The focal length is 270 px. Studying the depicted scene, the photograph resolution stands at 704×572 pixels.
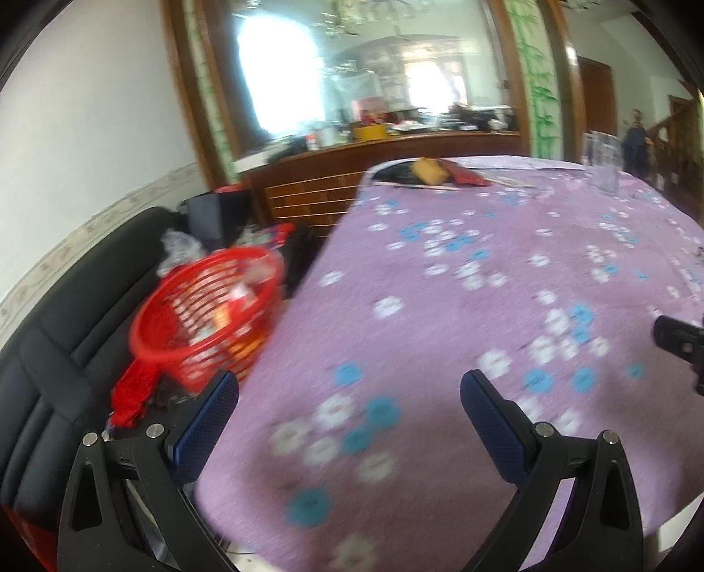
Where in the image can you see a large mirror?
(352, 66)

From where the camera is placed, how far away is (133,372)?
69.4 centimetres

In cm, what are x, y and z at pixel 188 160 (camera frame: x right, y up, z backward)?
(-98.1, 80.9, -127.6)

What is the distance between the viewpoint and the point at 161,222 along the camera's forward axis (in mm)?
970

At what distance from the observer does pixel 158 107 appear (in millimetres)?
958

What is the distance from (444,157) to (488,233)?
63.8 centimetres

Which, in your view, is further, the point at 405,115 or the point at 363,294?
the point at 405,115

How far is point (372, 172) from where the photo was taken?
2.005 ft

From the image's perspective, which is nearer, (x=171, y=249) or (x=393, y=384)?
(x=393, y=384)

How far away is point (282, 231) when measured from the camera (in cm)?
106.6

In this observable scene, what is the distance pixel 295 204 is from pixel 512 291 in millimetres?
1064

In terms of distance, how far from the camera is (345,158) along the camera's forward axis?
36.05 inches

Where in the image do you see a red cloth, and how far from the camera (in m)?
(131,391), 0.627 m

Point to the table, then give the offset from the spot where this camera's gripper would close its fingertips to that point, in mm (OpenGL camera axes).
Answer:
(440, 308), offset (81, 22, -103)

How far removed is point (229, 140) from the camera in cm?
104.1

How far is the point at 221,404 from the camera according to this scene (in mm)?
89

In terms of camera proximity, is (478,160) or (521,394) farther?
(478,160)

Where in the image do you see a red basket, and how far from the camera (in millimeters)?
(206, 317), 364 millimeters

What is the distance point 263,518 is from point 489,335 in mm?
206

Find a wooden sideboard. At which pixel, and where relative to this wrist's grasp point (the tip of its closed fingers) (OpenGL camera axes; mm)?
[352, 175], offset (8, 481, -823)

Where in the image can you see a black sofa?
(66, 330)

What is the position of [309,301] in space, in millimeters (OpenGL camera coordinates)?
(-42, -7, -277)

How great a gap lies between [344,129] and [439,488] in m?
1.165
